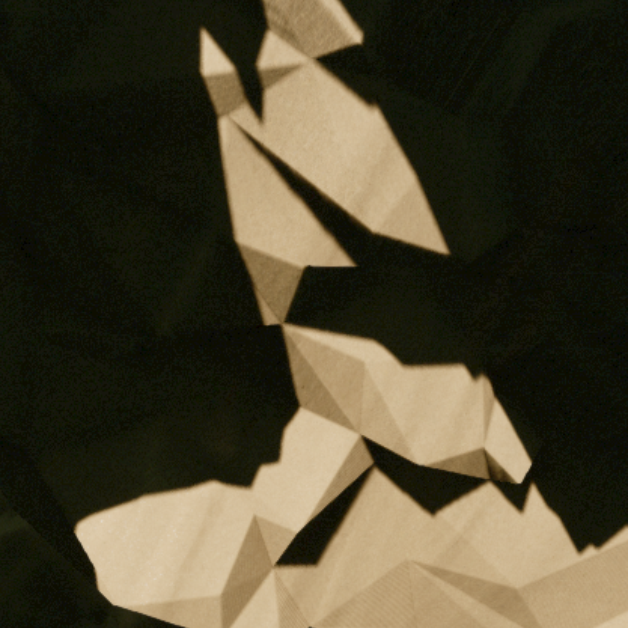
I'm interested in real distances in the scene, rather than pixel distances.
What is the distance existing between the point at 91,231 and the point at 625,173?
333cm

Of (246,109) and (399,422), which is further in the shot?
(399,422)

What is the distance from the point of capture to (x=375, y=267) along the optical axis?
350 centimetres

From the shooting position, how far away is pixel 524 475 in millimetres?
3738

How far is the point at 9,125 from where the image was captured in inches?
135

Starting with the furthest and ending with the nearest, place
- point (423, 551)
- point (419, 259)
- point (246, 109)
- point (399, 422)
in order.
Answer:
point (423, 551) → point (399, 422) → point (419, 259) → point (246, 109)

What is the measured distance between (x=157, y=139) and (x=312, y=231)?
1109 mm

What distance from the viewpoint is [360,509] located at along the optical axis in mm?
3914

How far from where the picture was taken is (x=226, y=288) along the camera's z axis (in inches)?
126

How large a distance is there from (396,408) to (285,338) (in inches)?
37.9

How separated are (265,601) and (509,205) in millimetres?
3551

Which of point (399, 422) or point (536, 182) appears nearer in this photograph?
point (536, 182)

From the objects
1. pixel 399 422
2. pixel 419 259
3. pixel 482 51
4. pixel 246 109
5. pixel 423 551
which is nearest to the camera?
pixel 482 51

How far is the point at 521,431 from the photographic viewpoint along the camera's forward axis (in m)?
3.79

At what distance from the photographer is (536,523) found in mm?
3924

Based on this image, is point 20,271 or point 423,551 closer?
point 20,271

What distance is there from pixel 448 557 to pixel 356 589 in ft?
2.78

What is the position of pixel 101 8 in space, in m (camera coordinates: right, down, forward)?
(-1.24, -1.73, 2.93)

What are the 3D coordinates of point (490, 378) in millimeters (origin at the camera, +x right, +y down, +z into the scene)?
(1295, 507, 3698)

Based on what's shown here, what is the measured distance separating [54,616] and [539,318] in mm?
9863

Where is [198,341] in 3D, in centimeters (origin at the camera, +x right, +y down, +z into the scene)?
(-91, 22, 367)

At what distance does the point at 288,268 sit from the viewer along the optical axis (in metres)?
3.20

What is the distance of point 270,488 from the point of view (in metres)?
3.70
